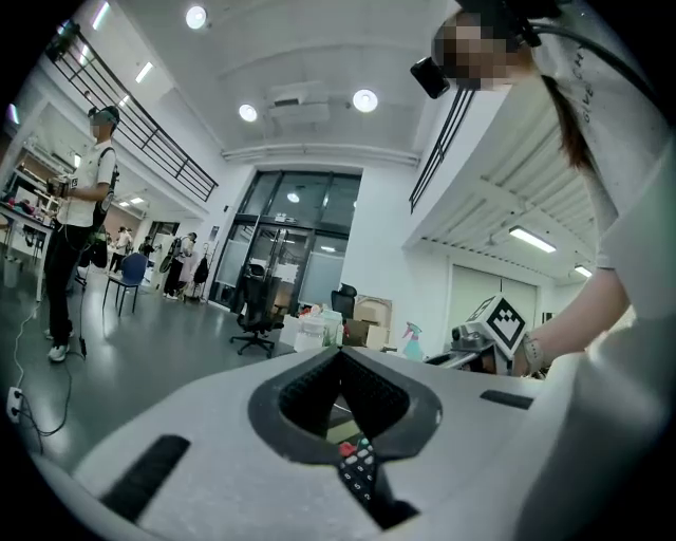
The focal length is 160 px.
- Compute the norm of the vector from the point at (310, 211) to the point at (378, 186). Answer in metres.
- About 1.843 metres.
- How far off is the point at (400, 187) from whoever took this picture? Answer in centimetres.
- I'd estimate 358.9 centimetres.
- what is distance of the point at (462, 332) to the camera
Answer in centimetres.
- It's roughly 19.0 centimetres from the lens.
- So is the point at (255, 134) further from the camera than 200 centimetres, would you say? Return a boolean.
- True
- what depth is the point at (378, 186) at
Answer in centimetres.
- That's 363.0 centimetres.
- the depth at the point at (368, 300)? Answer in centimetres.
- Looks like 317.8 centimetres.
